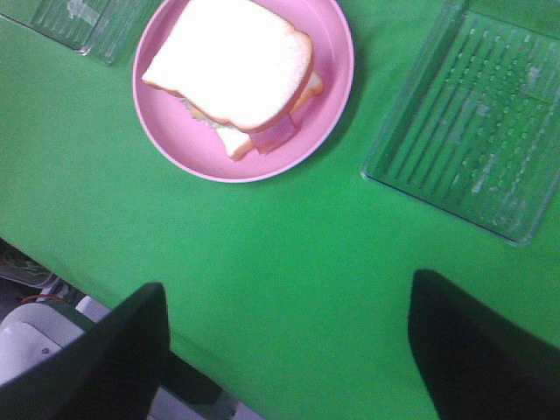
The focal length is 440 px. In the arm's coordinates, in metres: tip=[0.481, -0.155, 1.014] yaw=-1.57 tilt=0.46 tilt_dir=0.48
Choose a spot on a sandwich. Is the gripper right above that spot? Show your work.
Sandwich: at (232, 59)
Where the gripper would land: (342, 242)
Offset right in the picture ≈ -0.093 m
Offset up in the picture ≈ 0.159 m
Picture right, in the arm's axes = (cos(yaw), sin(yaw)) = (cos(-1.57), sin(-1.57)) = (0.001, -1.000)
Picture up, in the arm's axes = (-sin(yaw), cos(yaw)) = (1.000, 0.001)
Move = offset right × picture right + offset up × picture up = -0.093 × (0.001, -1.000) + 0.159 × (1.000, 0.001) = (0.159, 0.093) m
Target = tip + move = (0.481, -0.155) + (0.159, 0.093) = (0.640, -0.062) m
Distance to move = √(0.159² + 0.093²) = 0.184 m
Lined up (within 0.02 m)? 0.184 ≥ 0.02, so no
